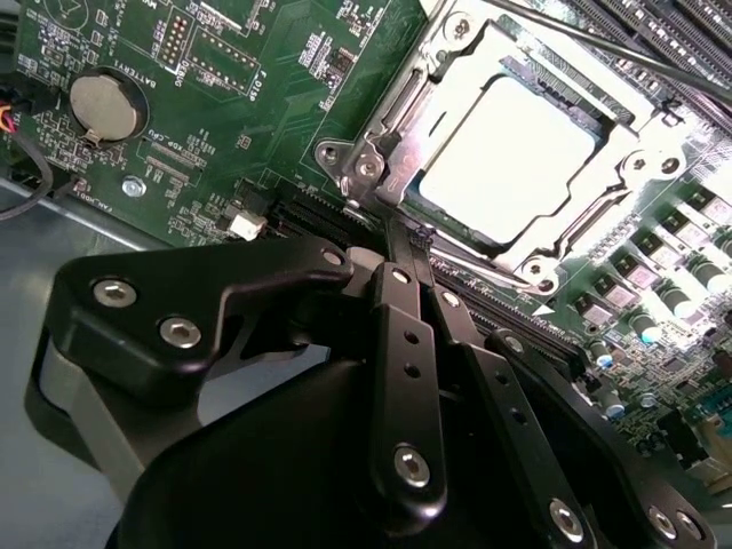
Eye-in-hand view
distance camera to the corner screw at (366, 168) (cm)	14
distance camera to the coin battery at (106, 105) (cm)	14
distance camera to pixel (485, 58) (cm)	12
distance camera to the cpu cover at (395, 114) (cm)	13
distance camera to pixel (707, 47) (cm)	12
distance camera to the thin dark lever rod at (595, 39) (cm)	12
pixel (198, 326) distance from lens (cm)	7
closer one (pixel (350, 184), pixel (523, 370))	pixel (523, 370)
